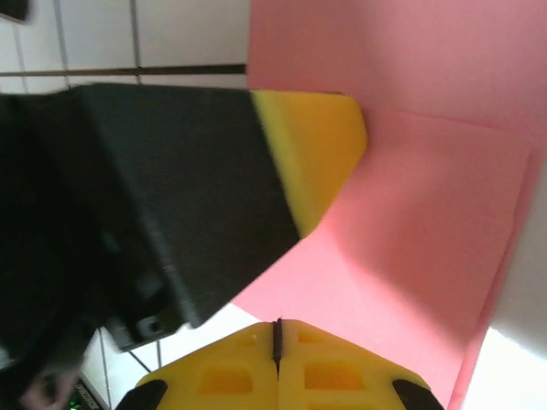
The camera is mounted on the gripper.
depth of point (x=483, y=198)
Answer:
9.0cm
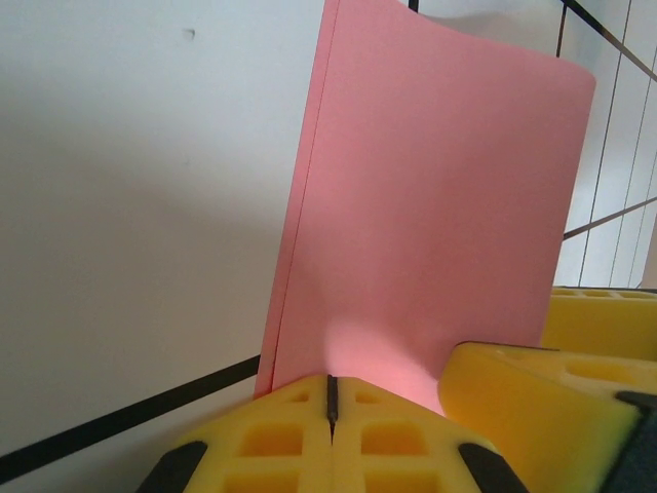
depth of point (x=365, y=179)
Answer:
8.9cm
